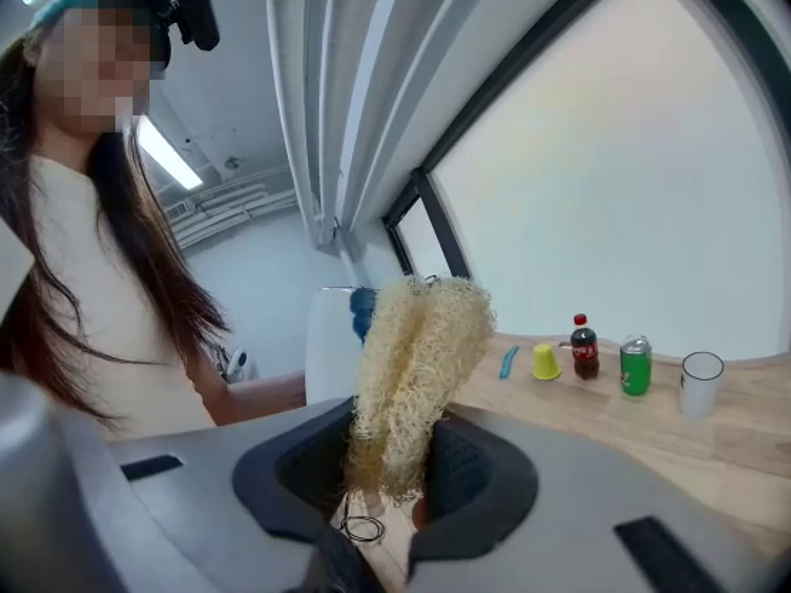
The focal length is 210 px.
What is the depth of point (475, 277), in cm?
138.0
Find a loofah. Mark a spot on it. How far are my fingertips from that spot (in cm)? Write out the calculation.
Where the fingertips would meet: at (373, 393), depth ≈ 10.7 cm
Loofah: at (428, 338), depth ≈ 8.8 cm
Forward = object depth - fingertip depth = 8.8 - 10.7 = -1.9 cm
Right of the fingertips ≈ 2.4 cm
Down from the fingertips ≈ -3.4 cm
Total distance = sqrt(forward^2 + right^2 + down^2) = sqrt((-1.9)^2 + 2.4^2 + (-3.4)^2) = 4.6 cm
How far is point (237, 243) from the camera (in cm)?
266.0
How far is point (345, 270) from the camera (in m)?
2.986
